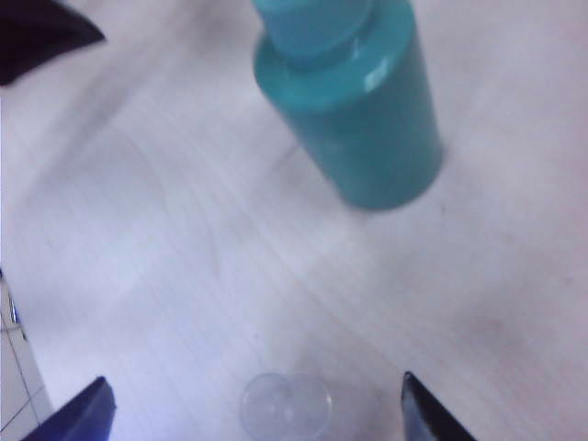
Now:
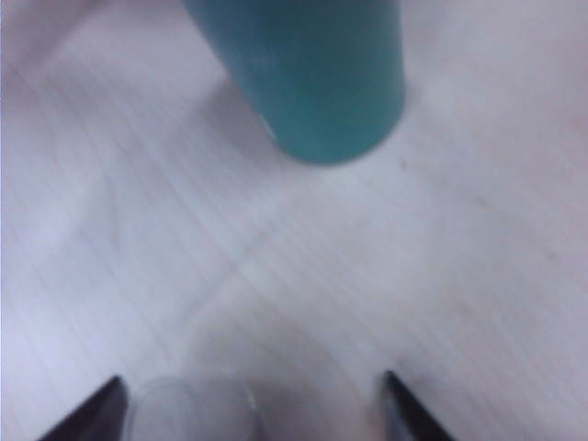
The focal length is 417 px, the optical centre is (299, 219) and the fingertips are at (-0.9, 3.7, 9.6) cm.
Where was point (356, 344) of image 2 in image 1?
[409, 350]
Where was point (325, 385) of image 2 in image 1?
[386, 384]
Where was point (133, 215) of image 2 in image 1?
[227, 249]
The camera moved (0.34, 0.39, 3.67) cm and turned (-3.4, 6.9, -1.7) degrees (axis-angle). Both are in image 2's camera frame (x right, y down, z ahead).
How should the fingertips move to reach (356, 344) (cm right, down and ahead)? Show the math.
In image 1: (409, 350)
Lens distortion: small
Without the rotation = (409, 350) rotated by (3.4, -6.9, 1.7) degrees = (352, 323)
Shift in y = 323 - 344 = -21 px
Pixels from centre = 323 - 219 = 104 px
Depth = (focal length * move down - pixels from centre * move ahead) / shift = (417 * 0.39 - 104 * 3.67) / (-21) = (162.63 - 381.68) / (-21) = -219.05 / (-21) = 10.4 cm
Right of the camera = (x - centre x) * depth / focal length = (356 - 299) * 10.4 / 417 = 1.4 cm
Down from the camera = (y - centre y) * depth / focal length = (344 - 219) * 10.4 / 417 = 3.1 cm
Offset = (right, down, depth) - fingertips = (1.4, 3.1, 10.4) - (-0.9, 3.7, 9.6) = (2.3, -0.6, 0.8) cm
Between the fingers? maybe
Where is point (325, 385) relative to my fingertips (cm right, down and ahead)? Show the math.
In image 1: (386, 384)
Lens distortion: small
Without the rotation = (386, 384) rotated by (3.4, -6.9, 1.7) degrees = (329, 355)
Shift in y = 355 - 385 = -30 px
Pixels from centre = 355 - 219 = 136 px
Depth = (focal length * move down - pixels from centre * move ahead) / shift = (417 * 0.39 - 136 * 3.67) / (-30) = (162.63 - 499.12) / (-30) = -336.49 / (-30) = 11.2 cm
Right of the camera = (x - centre x) * depth / focal length = (325 - 299) * 11.2 / 417 = 0.7 cm
Down from the camera = (y - centre y) * depth / focal length = (385 - 219) * 11.2 / 417 = 4.5 cm
Offset = (right, down, depth) - fingertips = (0.7, 4.5, 11.2) - (-0.9, 3.7, 9.6) = (1.6, 0.8, 1.6) cm
Between the fingers? maybe
